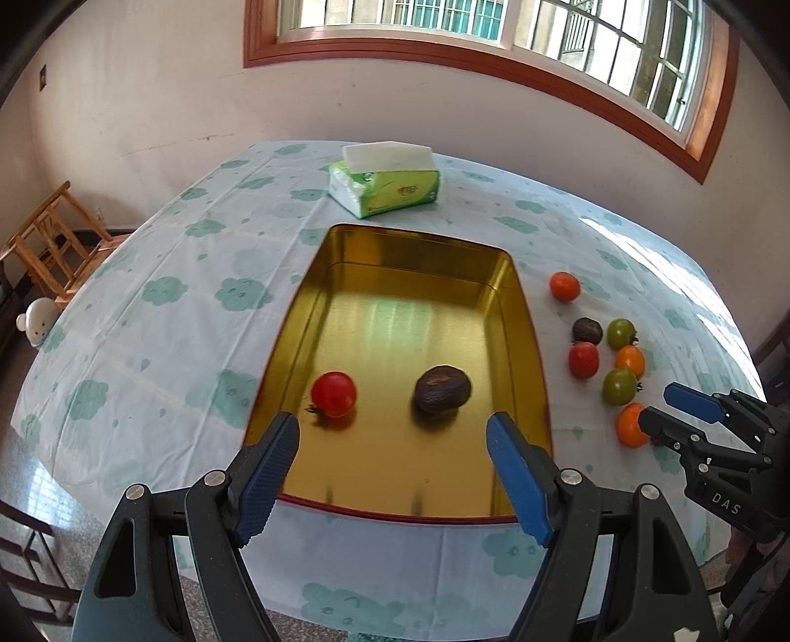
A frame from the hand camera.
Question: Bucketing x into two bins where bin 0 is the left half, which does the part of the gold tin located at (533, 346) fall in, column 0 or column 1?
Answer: Column 1

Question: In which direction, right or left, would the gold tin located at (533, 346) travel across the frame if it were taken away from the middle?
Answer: Right

